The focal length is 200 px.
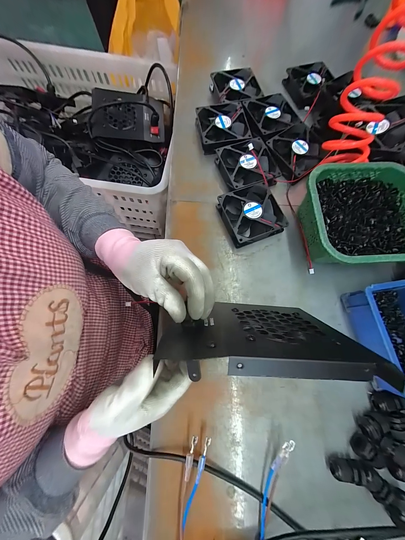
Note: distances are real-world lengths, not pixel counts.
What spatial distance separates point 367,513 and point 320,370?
10.38 inches

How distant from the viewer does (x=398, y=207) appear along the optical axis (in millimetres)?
312

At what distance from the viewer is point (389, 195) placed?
0.315 metres

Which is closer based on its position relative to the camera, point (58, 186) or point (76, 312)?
point (76, 312)

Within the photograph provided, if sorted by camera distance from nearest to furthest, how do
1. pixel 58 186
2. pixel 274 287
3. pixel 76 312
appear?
pixel 76 312, pixel 58 186, pixel 274 287

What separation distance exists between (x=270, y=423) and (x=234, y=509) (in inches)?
4.05

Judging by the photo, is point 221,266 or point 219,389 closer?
point 219,389

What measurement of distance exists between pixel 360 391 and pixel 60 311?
40.6 centimetres

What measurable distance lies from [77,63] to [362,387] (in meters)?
1.094

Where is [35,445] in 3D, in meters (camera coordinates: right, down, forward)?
(-0.172, 0.180, 0.206)

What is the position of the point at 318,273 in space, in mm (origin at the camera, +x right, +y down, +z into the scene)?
(194, 5, 334)

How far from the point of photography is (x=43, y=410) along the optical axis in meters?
0.198

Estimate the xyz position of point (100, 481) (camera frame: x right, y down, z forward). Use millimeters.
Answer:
(-202, 419, 398)

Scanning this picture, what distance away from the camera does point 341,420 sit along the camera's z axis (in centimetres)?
28.0

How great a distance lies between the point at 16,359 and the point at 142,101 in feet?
2.417

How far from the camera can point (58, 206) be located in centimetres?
25.6

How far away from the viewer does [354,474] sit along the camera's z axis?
24.2 cm

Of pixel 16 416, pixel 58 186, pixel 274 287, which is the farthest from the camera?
pixel 274 287

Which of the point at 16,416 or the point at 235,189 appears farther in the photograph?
the point at 235,189

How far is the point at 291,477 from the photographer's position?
0.850 ft

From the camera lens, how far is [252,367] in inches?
6.08

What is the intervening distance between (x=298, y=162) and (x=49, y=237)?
1.354ft

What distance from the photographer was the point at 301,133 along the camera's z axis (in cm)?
38.5
